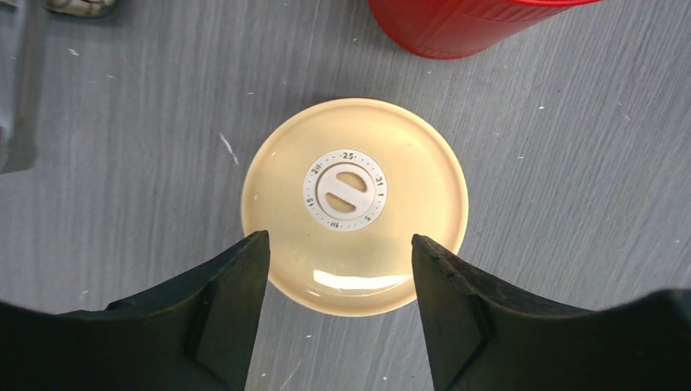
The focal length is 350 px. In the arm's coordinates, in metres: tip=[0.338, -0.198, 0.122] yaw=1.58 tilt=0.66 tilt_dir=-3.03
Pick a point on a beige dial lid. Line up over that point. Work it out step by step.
Beige dial lid: pixel (356, 181)
Going straight down, the gripper lands at: (345, 217)
Gap right in the picture ~ 0.005 m
Gap up in the picture ~ 0.019 m
Picture right, in the arm's axes = (cos(yaw), sin(yaw)) = (cos(1.58), sin(1.58)) = (-0.009, 1.000)
Picture up, in the arm's axes = (-sin(yaw), cos(yaw)) = (-1.000, -0.009)
Move = gap right * picture right + gap up * picture up = 0.005 * (-0.009, 1.000) + 0.019 * (-1.000, -0.009) = (-0.019, 0.005) m
New position = tip + move = (0.338, -0.198) + (-0.019, 0.005) = (0.319, -0.193) m
Length of the move = sqrt((-0.019)**2 + 0.005**2) = 0.01965 m
Lined up to begin with (within 0.02 m)? 0.01965 < 0.02, so yes
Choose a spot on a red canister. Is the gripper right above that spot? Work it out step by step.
Red canister: pixel (442, 28)
Going straight down, the gripper lands at: (345, 217)
Gap right in the picture ~ 0.043 m
Gap up in the picture ~ 0.089 m
Picture right, in the arm's axes = (cos(yaw), sin(yaw)) = (cos(1.58), sin(1.58)) = (-0.009, 1.000)
Picture up, in the arm's axes = (-sin(yaw), cos(yaw)) = (-1.000, -0.009)
Move = gap right * picture right + gap up * picture up = 0.043 * (-0.009, 1.000) + 0.089 * (-1.000, -0.009) = (-0.089, 0.042) m
New position = tip + move = (0.338, -0.198) + (-0.089, 0.042) = (0.249, -0.156) m
Length of the move = sqrt((-0.089)**2 + 0.042**2) = 0.098 m
Lined up (within 0.02 m)? 0.098 >= 0.02, so no
